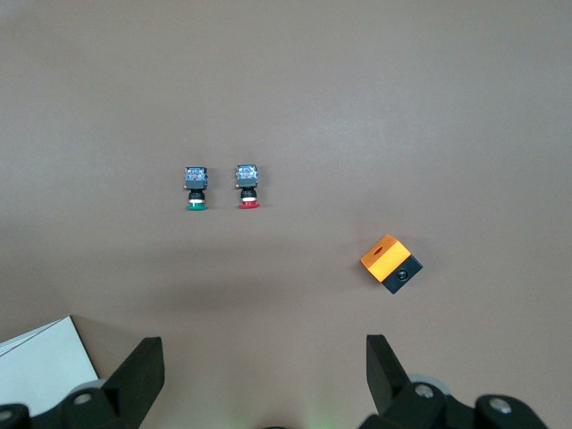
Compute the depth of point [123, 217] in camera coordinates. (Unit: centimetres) 66.7 centimetres.
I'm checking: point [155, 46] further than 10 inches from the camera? Yes.
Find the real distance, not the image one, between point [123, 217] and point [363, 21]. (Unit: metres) 0.575 metres.
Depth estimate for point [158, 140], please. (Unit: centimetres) 64.9 centimetres.
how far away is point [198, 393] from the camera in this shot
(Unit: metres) 0.704 metres.
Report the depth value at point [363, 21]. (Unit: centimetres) 61.4 centimetres.
